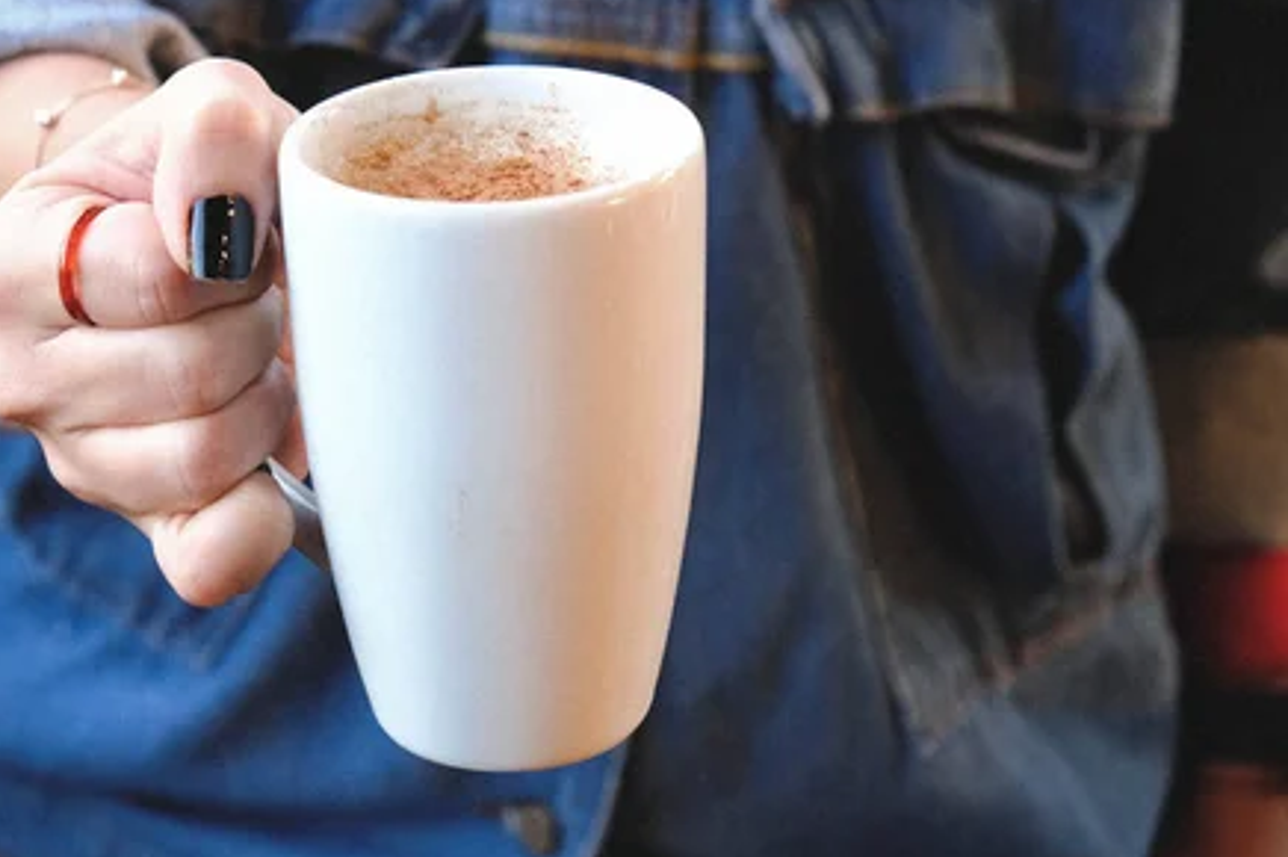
The segment joining the spot at (621, 506) and the hot milky drink located at (468, 158) has a length of 3 inches.
As the crow flies, the spot at (742, 424) to the white ceramic mug located at (503, 415) is 10 inches.
The white ceramic mug lies at roughly 20 inches from the camera.
The hot milky drink lies at roughly 21 inches from the camera.
Of the spot at (742, 424) and the spot at (521, 264), the more remote from the camera is the spot at (742, 424).
Along the camera's viewing axis, the spot at (568, 364) is 19 inches out.
The camera is separated from the spot at (621, 506) by 20 inches.
